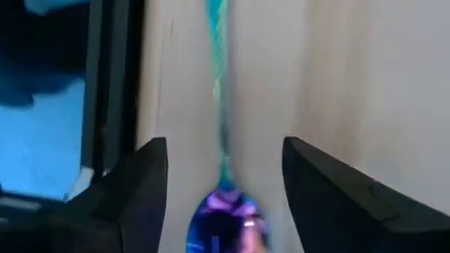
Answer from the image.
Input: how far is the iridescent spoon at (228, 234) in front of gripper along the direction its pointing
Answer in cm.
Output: 2.3
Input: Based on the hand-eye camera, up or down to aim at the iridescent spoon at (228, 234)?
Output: down
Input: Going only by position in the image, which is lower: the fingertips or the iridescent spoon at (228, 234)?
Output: the iridescent spoon at (228, 234)
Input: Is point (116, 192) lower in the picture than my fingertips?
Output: yes
